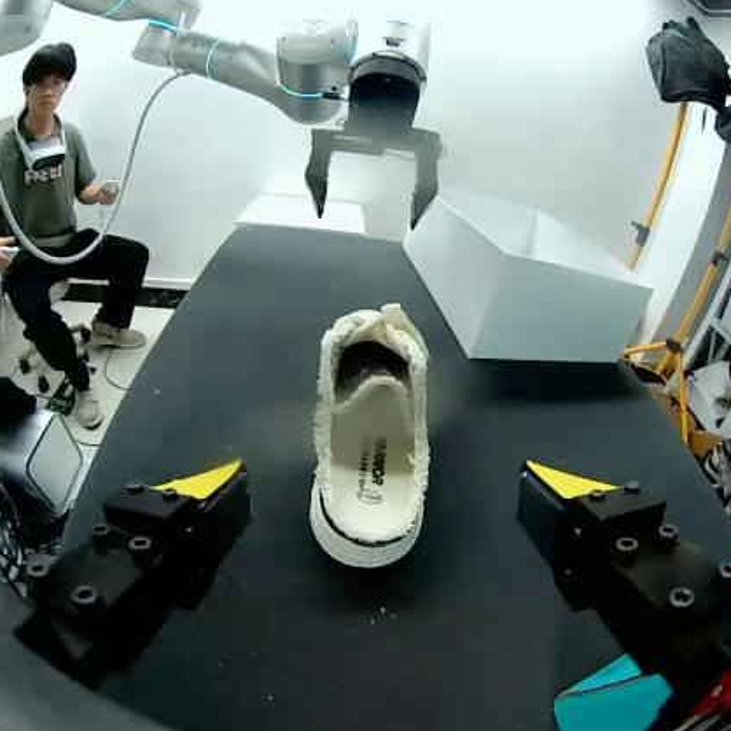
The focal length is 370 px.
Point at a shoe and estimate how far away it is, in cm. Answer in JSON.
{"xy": [369, 431], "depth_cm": 24.8}
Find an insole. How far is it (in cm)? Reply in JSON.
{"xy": [373, 471], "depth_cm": 23.0}
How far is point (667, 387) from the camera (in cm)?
178.9
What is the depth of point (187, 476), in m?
0.238
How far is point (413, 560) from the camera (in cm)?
22.4
